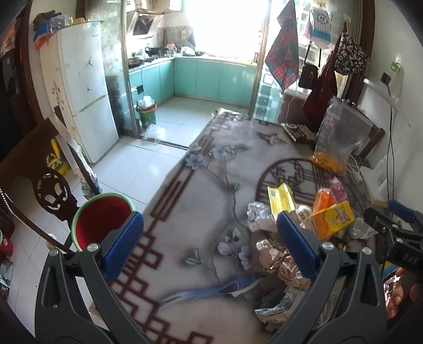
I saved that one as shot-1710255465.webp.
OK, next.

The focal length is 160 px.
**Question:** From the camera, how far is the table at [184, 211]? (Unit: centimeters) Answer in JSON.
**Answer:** {"value_cm": 36.7}

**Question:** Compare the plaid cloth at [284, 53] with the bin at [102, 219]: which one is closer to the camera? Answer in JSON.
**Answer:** {"value": "bin"}

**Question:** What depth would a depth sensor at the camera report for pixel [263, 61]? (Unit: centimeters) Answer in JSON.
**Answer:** {"value_cm": 91.9}

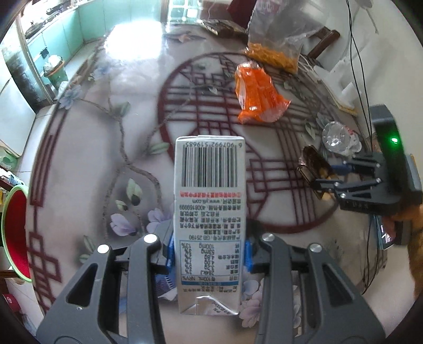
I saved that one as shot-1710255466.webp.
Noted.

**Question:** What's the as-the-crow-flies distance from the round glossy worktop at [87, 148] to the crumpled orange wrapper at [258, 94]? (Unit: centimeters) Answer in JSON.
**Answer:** {"value_cm": 27.8}

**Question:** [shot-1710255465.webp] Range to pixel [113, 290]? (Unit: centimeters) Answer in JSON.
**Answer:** {"value_cm": 20.9}

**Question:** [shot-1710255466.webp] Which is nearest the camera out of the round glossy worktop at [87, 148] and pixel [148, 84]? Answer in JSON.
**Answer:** {"value": "round glossy worktop at [87, 148]"}

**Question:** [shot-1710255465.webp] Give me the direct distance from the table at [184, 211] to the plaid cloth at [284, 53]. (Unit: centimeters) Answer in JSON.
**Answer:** {"value_cm": 104.6}

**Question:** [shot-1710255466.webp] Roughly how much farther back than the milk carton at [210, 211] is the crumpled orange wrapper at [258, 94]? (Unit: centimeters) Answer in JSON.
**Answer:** {"value_cm": 16.3}

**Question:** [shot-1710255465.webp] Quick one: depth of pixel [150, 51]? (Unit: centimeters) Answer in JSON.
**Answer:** {"value_cm": 208.3}

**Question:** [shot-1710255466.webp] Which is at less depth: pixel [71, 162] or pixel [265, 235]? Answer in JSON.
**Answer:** {"value": "pixel [265, 235]"}

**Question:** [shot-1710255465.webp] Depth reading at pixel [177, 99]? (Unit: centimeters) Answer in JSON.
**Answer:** {"value_cm": 268.3}

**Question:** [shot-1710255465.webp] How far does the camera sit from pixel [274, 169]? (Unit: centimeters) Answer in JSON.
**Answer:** {"value_cm": 48.9}

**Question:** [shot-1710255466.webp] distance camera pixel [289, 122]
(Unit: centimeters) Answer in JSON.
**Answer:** {"value_cm": 28.2}

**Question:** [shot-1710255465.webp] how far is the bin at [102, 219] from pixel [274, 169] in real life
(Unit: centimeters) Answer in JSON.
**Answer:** {"value_cm": 63.7}

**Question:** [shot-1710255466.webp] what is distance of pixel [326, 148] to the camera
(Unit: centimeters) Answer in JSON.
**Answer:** {"value_cm": 26.9}

